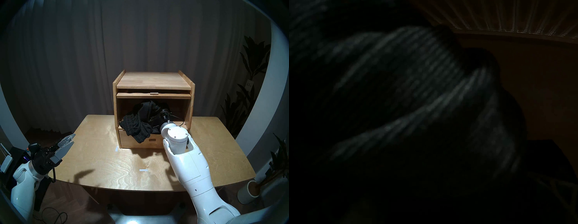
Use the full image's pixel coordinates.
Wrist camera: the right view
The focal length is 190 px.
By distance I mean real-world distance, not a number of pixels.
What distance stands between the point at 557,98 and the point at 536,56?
3.18 inches

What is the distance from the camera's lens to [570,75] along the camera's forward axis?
0.27 metres

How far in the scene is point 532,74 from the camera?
286 millimetres

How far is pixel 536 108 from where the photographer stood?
0.983 feet

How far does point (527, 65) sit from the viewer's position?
28.4 centimetres

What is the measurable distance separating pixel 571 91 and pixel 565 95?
12mm

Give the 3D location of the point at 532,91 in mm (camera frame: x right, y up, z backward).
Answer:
(163, 35, -294)

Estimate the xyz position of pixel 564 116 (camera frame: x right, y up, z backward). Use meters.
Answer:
(0.220, -0.006, -0.285)

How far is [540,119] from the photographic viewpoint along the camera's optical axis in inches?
11.85

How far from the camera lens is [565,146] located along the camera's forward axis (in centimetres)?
26.3

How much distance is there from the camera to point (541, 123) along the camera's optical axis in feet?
0.99

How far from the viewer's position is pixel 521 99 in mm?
303

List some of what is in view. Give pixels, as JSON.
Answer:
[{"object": "fabric", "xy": [405, 90]}]
